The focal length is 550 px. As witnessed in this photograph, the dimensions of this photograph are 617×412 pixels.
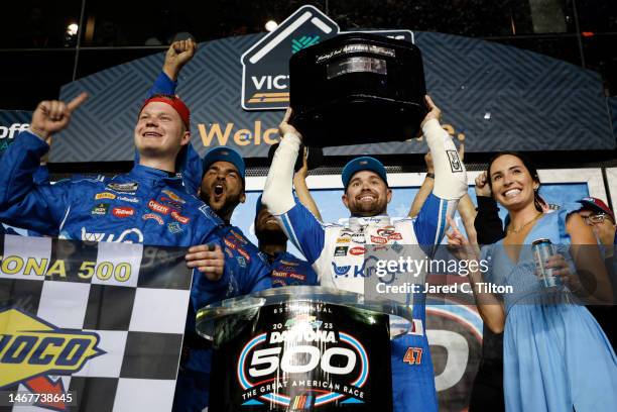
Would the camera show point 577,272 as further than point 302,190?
No

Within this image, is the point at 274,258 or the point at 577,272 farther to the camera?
the point at 274,258

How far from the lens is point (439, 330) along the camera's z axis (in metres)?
3.06

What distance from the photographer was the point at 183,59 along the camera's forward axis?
2.66 metres

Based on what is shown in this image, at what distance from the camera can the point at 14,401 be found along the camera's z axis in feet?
4.59

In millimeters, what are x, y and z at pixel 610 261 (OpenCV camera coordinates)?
(1043, 190, 1897)

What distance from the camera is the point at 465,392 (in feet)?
7.99

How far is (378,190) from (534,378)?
1203 mm

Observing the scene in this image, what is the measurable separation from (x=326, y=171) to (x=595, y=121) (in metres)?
1.95

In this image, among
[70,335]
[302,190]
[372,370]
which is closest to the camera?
[372,370]

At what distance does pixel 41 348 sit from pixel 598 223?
2460mm

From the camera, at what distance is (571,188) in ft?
12.6

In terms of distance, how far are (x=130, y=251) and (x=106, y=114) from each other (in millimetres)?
2820

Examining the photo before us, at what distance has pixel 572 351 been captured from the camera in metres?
1.83

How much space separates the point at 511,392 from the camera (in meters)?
1.88

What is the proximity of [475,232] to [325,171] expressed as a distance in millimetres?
1382

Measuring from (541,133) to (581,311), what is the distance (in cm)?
228

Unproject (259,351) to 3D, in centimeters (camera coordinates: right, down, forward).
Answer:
(-11, 33, 123)

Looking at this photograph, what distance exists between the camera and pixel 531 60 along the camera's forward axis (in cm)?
407

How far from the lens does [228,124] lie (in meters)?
4.03

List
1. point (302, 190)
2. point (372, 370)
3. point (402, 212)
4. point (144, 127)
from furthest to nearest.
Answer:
point (402, 212), point (302, 190), point (144, 127), point (372, 370)

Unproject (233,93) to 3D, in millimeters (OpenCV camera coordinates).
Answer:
(-562, -842, 4113)

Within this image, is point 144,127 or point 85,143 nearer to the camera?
point 144,127
